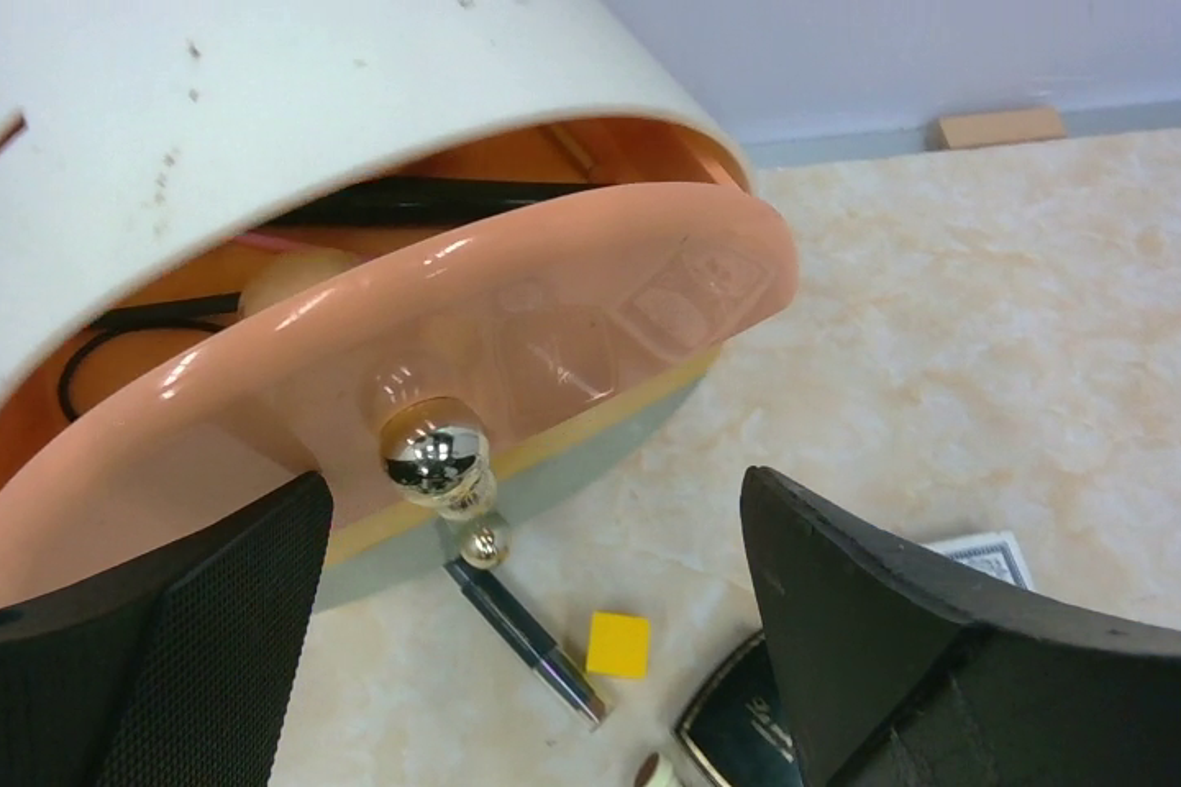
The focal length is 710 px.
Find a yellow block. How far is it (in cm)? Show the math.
Location: (617, 655)
Opposite edges: (615, 676), (622, 616)
Size in the image = √((622 - 615)² + (676 - 616)²) = 60 px
Physical size ≈ 2.5 cm
Depth = focal length × physical size / size in the image = 710 × 2.5 / 60 = 29.6 cm
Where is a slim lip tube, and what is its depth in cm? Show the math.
Location: (515, 623)
Opposite edges: (456, 558), (602, 720)
Size in the image = √((602 - 456)² + (720 - 558)²) = 218 px
Physical size ≈ 9.7 cm
Depth = focal length × physical size / size in the image = 710 × 9.7 / 218 = 31.6 cm
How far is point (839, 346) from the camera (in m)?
0.39
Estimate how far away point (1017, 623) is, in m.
0.07
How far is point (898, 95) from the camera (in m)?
0.44
